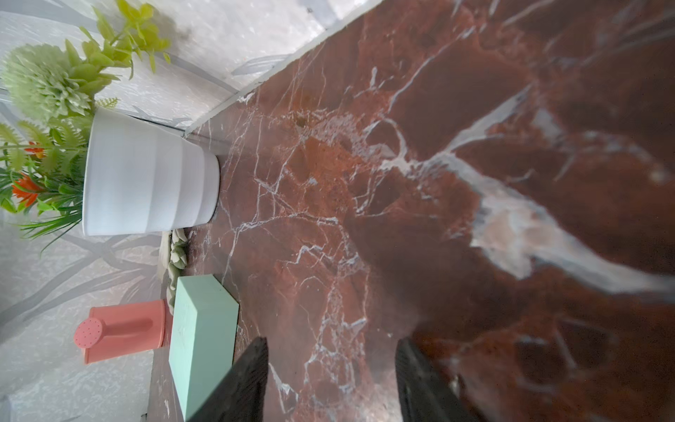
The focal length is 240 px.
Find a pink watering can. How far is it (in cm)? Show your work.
Position in the image: (120, 329)
Edge pixels: (116, 305), (127, 354)
Size in pixels = √((127 − 116)² + (354 − 305)²) = 50 px
Real size ≈ 9.6 cm
Depth = focal length × real size ÷ size in pixels = 240 × 9.6 ÷ 50 = 46.1 cm
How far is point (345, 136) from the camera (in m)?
0.134
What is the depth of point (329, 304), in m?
0.133
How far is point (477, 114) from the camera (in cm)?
8.4
